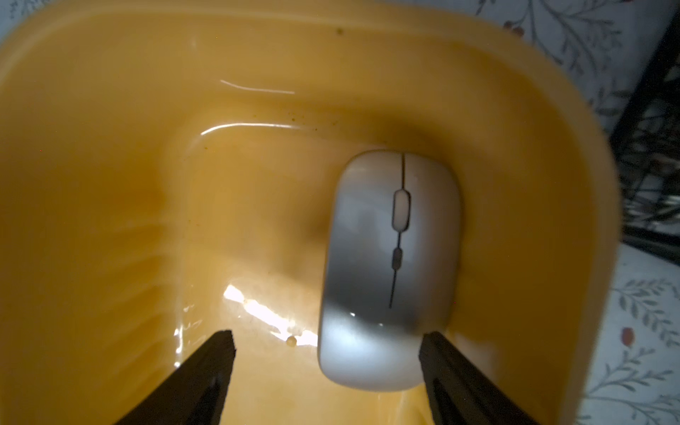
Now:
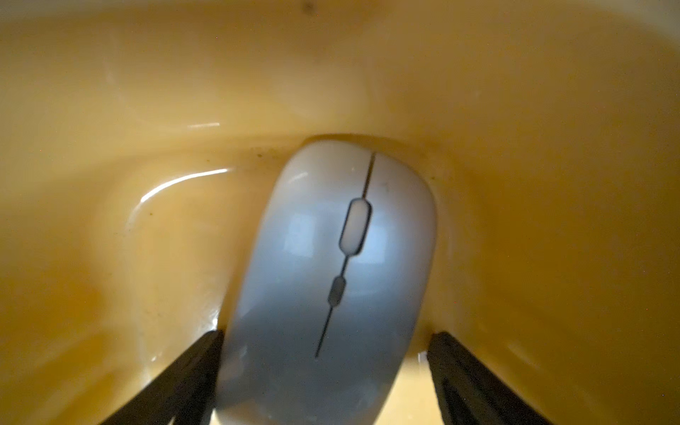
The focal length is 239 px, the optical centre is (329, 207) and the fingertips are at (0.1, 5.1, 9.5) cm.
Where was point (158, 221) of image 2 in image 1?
[210, 154]
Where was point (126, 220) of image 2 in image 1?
[187, 148]
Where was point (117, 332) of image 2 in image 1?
[167, 228]
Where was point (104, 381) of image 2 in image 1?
[150, 261]
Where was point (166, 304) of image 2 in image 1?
[204, 219]
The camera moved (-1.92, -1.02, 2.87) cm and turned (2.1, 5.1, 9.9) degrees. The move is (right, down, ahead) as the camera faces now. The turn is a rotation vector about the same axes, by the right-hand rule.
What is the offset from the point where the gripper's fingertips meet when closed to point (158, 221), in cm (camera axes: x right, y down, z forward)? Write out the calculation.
Match in image 1: (210, 154)
Lens distortion: small, but non-square pixels can throw off triangulation
Estimated depth ≈ 8.4 cm
Right of the camera = (x − centre x) × depth ÷ focal length = (158 − 329) × 8.4 ÷ 239 = -6.0 cm
Down from the camera = (y − centre y) × depth ÷ focal length = (221 − 207) × 8.4 ÷ 239 = 0.5 cm
From the fingertips = (right, down, depth) − fingertips = (-6.0, 0.5, 8.4) − (0.1, 5.1, 9.5) = (-6.1, -4.6, -1.1) cm
Between the fingers? no
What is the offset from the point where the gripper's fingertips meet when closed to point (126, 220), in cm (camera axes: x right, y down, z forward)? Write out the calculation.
Match in image 1: (187, 148)
Lens distortion: small, but non-square pixels can throw off triangulation
Estimated depth ≈ 8.3 cm
Right of the camera = (x − centre x) × depth ÷ focal length = (126 − 329) × 8.3 ÷ 239 = -7.0 cm
Down from the camera = (y − centre y) × depth ÷ focal length = (220 − 207) × 8.3 ÷ 239 = 0.5 cm
From the fingertips = (right, down, depth) − fingertips = (-7.0, 0.5, 8.3) − (0.1, 5.1, 9.5) = (-7.1, -4.6, -1.2) cm
Between the fingers? no
